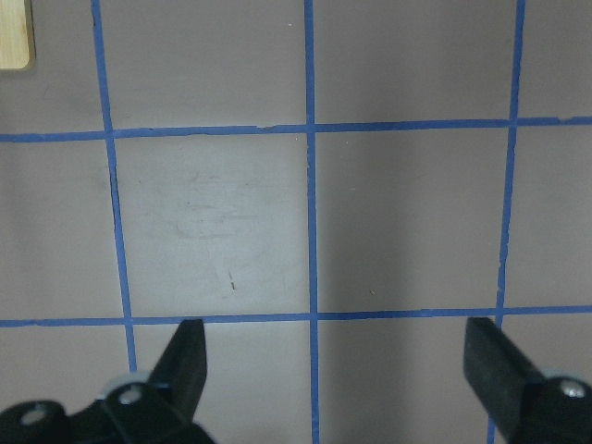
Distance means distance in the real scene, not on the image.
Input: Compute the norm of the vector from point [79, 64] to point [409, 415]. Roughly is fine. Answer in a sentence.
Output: Measured point to point, point [79, 64] and point [409, 415] are 61 cm apart.
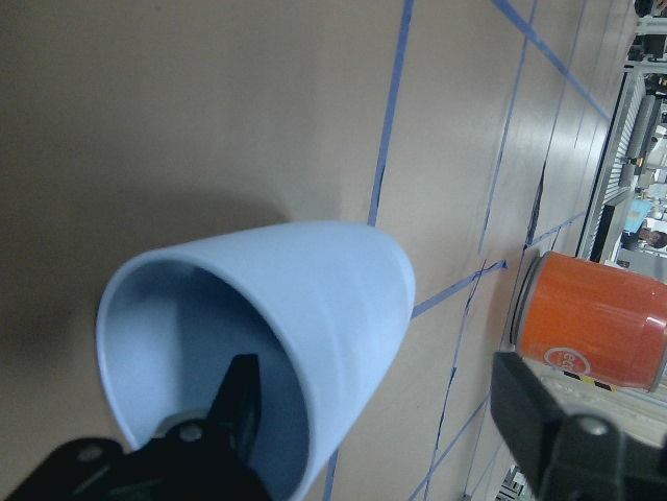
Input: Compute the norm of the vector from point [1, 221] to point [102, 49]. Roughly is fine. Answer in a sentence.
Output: Measured point to point, point [1, 221] and point [102, 49] are 5 cm apart.
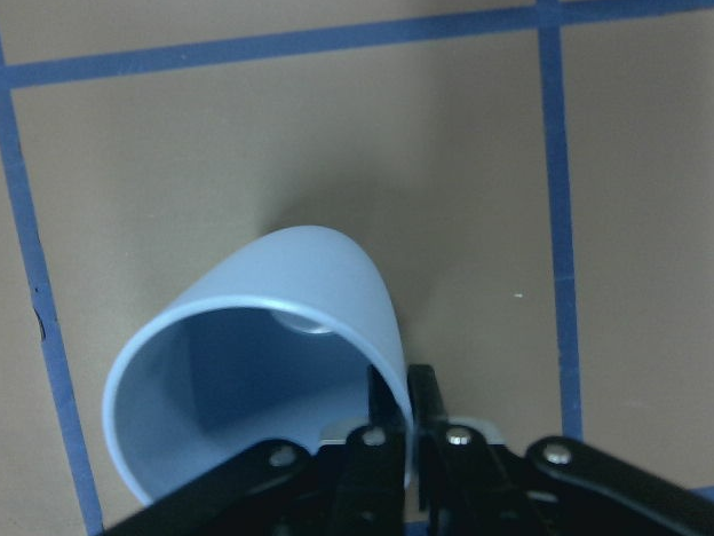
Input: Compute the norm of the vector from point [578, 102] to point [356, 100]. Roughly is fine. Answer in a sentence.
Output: Measured point to point, point [578, 102] and point [356, 100] are 10 cm apart.
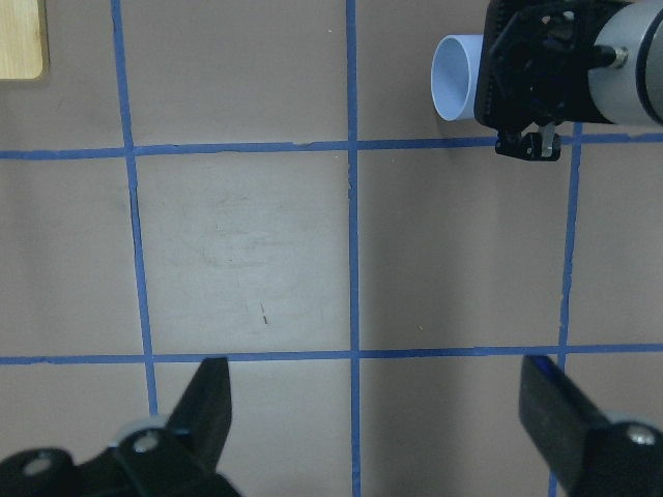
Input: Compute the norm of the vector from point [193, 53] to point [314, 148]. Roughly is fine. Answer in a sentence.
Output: Measured point to point, point [193, 53] and point [314, 148] are 16 cm apart.
